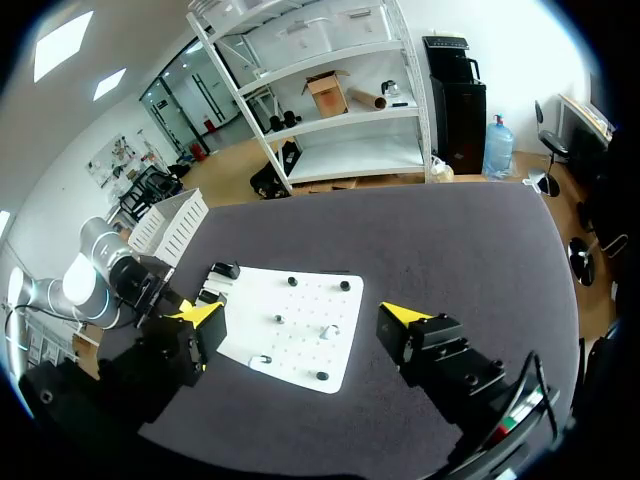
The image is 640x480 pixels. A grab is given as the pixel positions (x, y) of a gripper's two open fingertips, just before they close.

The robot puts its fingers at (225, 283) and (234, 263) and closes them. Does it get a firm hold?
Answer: Yes

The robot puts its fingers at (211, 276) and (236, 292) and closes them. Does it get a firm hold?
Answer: No

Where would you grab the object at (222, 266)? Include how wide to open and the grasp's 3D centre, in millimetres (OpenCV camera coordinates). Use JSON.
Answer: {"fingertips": [[218, 286], [228, 259]], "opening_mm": 60, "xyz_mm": [-158, 74, 372]}

